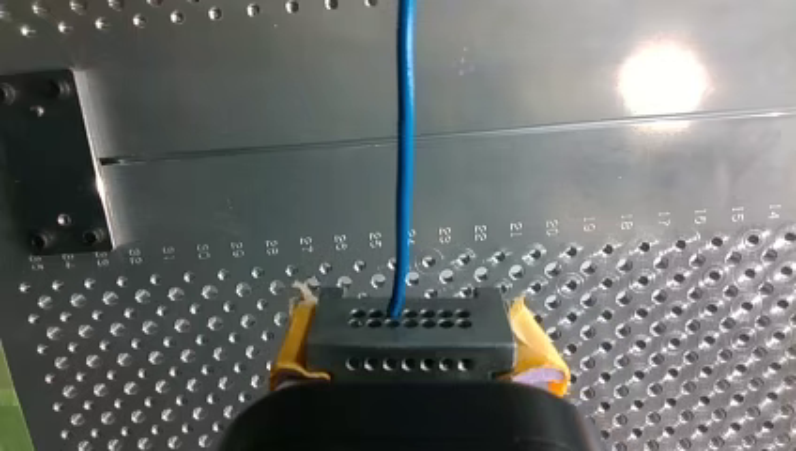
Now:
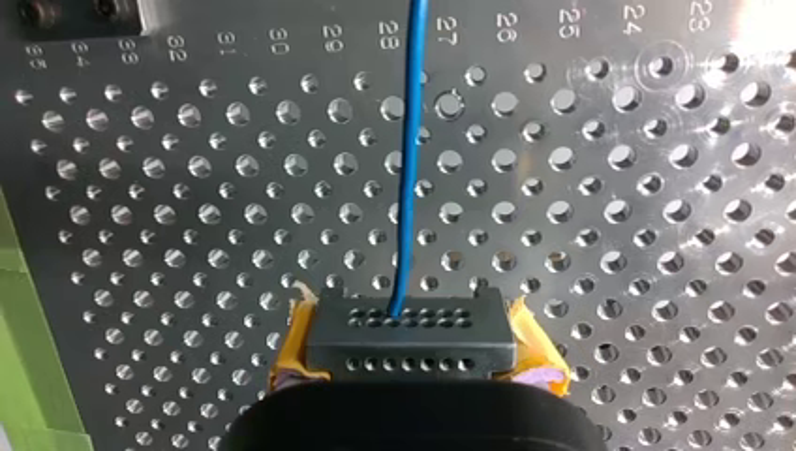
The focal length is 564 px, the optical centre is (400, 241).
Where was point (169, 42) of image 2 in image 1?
[130, 252]
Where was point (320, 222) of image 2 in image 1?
[233, 357]
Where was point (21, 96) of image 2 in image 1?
[23, 287]
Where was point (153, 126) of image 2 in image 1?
[117, 303]
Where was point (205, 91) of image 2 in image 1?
[154, 280]
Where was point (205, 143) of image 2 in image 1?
[154, 312]
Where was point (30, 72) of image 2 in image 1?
[31, 271]
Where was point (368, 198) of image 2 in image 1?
[264, 340]
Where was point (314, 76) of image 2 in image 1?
[226, 270]
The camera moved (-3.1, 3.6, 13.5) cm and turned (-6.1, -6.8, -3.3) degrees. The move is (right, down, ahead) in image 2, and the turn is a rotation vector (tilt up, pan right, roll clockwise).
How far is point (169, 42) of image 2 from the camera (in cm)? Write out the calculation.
Match in image 1: (130, 252)
Lens distortion: small
Without the rotation = (130, 252) rotated by (6.1, 6.8, 3.3) degrees = (209, 180)
Shift in y = 180 - 42 = 138 px
Pixels from centre = 180 - 241 = -61 px
Depth = (focal length * move down - pixels from centre * move ahead) / shift = (564 * 3.6 - (-61) * 13.5) / 138 = (2030.4 - (-823.5)) / 138 = 2853.9 / 138 = 20.7 cm
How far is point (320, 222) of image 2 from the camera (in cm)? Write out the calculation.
Match in image 1: (233, 357)
Lens distortion: small
Without the rotation = (233, 357) rotated by (6.1, 6.8, 3.3) degrees = (301, 286)
Shift in y = 286 - 222 = 64 px
Pixels from centre = 286 - 241 = 45 px
Depth = (focal length * move down - pixels from centre * move ahead) / shift = (564 * 3.6 - 45 * 13.5) / 64 = (2030.4 - 607.5) / 64 = 1422.9 / 64 = 22.2 cm
